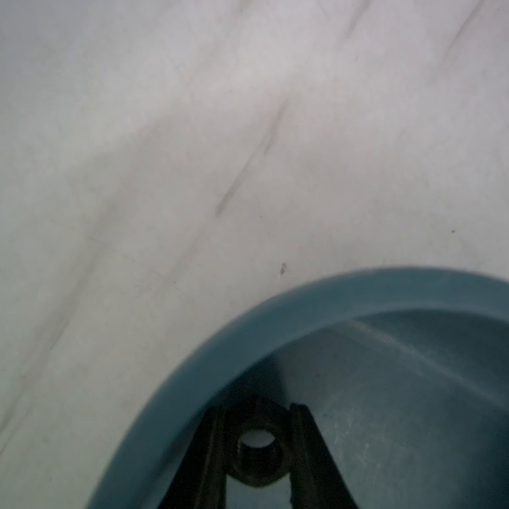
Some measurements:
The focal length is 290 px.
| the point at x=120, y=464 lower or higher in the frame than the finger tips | lower |
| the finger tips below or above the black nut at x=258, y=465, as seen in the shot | above |
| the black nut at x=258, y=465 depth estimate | 4 inches |
